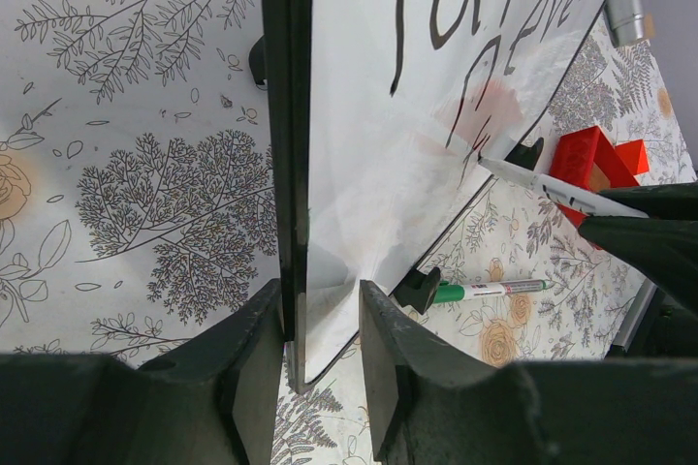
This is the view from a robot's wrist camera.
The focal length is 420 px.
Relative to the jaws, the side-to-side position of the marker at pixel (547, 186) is four inches right.
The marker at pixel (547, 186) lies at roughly eight inches from the camera.
